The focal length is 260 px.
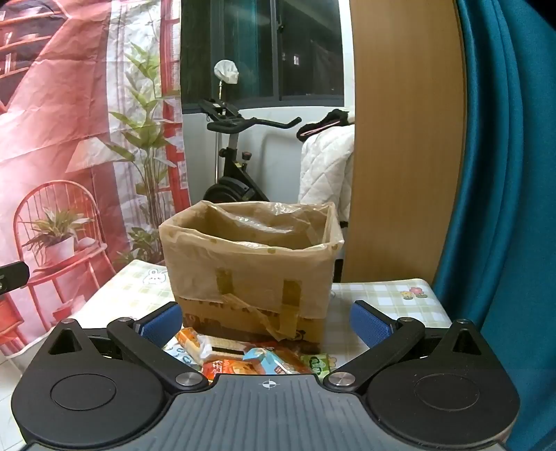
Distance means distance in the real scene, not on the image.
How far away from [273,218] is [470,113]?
561 mm

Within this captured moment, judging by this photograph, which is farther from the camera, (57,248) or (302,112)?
(302,112)

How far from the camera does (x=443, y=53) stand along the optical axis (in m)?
0.40

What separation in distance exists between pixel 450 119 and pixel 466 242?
0.32 metres

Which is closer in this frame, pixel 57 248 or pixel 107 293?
pixel 107 293

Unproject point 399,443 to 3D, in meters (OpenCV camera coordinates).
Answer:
(0.025, 0.038, 0.034)

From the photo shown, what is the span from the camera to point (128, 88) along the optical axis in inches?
33.28

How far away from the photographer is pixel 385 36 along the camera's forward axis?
0.47 metres

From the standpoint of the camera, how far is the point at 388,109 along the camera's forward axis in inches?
22.36

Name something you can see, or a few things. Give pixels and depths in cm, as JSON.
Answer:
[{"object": "cardboard box", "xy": [250, 271], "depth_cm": 38.9}, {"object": "snack packets", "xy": [243, 357], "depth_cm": 40.3}]

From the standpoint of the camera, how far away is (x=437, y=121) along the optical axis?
50.1 centimetres

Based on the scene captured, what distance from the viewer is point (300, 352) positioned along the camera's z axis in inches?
17.51

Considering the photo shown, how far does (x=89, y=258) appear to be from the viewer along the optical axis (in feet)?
3.04

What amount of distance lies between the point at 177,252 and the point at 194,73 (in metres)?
1.72

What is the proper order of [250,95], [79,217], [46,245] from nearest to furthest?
1. [46,245]
2. [79,217]
3. [250,95]

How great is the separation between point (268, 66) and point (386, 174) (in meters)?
1.31

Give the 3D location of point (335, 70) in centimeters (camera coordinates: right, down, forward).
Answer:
(37.9, -97.8, 120.7)

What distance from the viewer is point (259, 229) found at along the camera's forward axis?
0.56 meters
